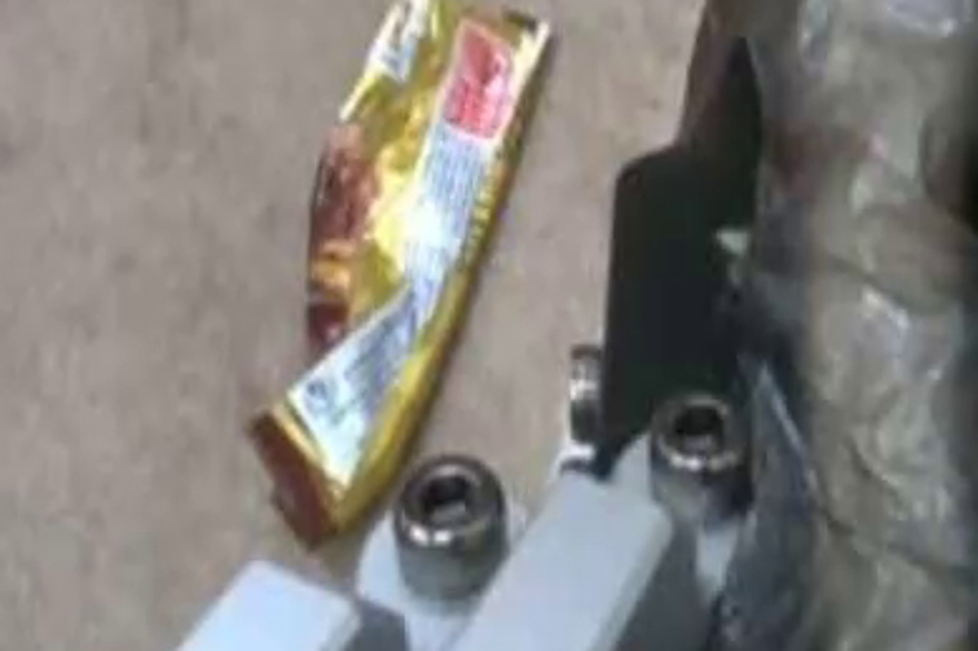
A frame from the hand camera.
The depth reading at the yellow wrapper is 49.6 cm.
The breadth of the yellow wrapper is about 6.2 cm.
